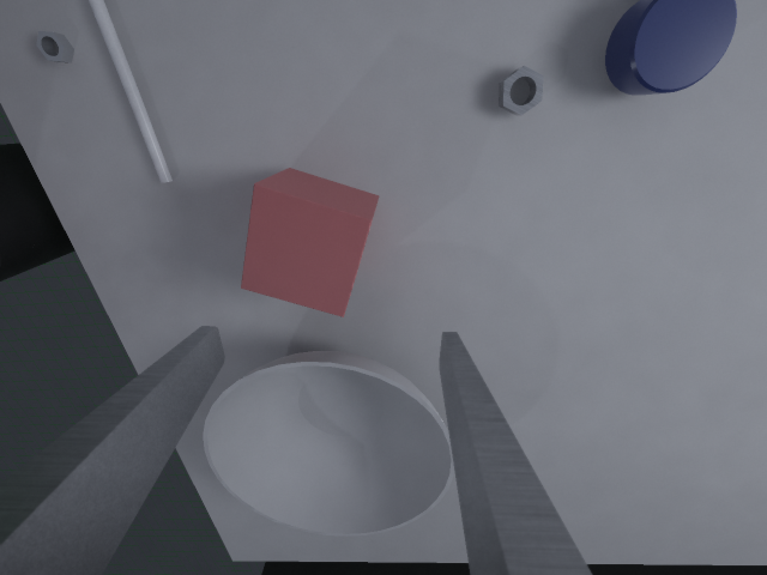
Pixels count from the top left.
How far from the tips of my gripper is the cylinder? Approximately 0.194 m.
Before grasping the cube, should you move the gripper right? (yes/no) no
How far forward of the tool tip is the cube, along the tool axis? About 0.067 m, forward only.
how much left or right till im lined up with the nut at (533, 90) Best guess: 0.092 m to the right.
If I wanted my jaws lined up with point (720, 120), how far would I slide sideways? That's 0.195 m to the right.
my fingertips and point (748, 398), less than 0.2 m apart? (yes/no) no
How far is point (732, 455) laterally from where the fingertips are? 0.307 m to the right to line up with point (732, 455).
